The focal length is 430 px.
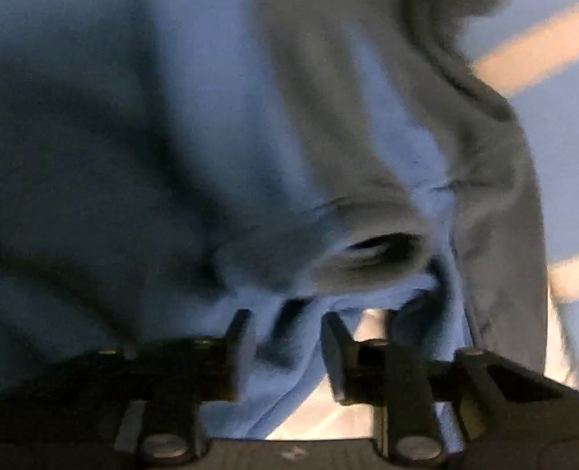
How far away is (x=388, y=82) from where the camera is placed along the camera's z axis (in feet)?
1.091

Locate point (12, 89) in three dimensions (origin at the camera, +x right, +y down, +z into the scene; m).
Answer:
(-0.125, -0.064, 0.158)

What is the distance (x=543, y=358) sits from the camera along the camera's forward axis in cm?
31.5

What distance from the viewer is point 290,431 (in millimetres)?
182

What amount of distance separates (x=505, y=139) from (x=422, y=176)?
109 millimetres

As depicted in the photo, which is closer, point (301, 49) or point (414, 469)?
point (414, 469)

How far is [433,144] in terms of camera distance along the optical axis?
33.3 centimetres

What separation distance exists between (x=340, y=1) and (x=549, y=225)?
297mm

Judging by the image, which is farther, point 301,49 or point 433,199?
point 433,199

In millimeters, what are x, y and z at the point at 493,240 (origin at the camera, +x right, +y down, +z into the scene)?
(167, 5, 328)

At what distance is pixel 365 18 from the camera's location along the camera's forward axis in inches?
12.79

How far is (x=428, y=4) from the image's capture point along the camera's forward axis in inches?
13.27

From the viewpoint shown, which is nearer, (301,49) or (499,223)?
(301,49)

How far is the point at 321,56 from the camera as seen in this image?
264mm

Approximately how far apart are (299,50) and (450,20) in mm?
169

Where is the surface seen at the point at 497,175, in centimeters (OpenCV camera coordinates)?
(17.7, -5.0, 33.7)

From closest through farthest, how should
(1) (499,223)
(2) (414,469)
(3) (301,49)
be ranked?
(2) (414,469), (3) (301,49), (1) (499,223)

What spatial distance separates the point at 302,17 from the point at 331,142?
0.347 feet

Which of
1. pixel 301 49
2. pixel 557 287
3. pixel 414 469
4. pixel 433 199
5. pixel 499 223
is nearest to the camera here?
pixel 414 469

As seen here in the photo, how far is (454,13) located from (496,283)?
0.231 metres

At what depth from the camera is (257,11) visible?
0.248 m

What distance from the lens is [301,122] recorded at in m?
0.231
